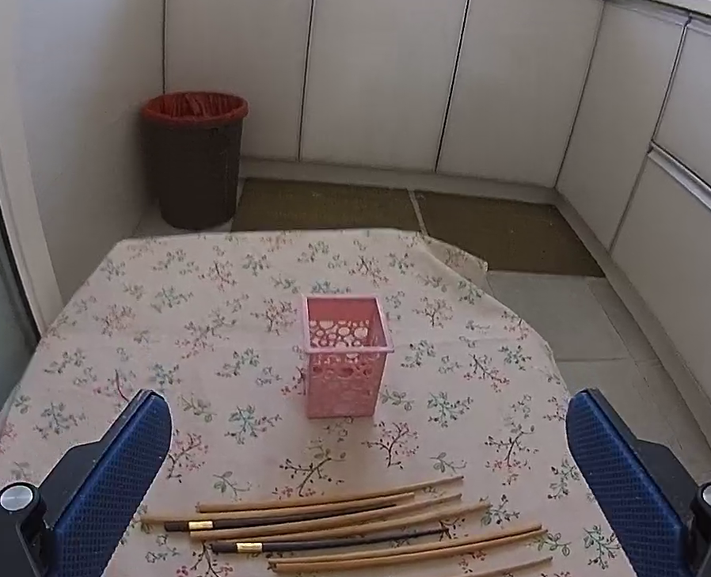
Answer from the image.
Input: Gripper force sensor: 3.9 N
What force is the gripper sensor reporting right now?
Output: The gripper force sensor is reporting 3.9 N.
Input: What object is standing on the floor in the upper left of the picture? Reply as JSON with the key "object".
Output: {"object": "trash bin"}
Input: Camera-to-pink holder located at (346, 357) range? Use centimetres. No need to be exact. Format: JSON
Output: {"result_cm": 42}
Input: Say the depth of the white cabinets located at (388, 60). Use centimetres. No need to be exact. Format: JSON
Output: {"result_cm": 119}
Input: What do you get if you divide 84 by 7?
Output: 84 divided by 7 is 12.
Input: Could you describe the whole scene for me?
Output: A table with a floral cloth stands in a room lined with pale cabinets, with a pink holder and some loose chopsticks on it. Behind the table there are mats on the tiled floor and a dark bin in the corner. Two blue gripper fingers reach in from the sides of the view.
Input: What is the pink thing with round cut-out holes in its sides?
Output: It is an open-topped pink holder, like a small basket or utensil cup.
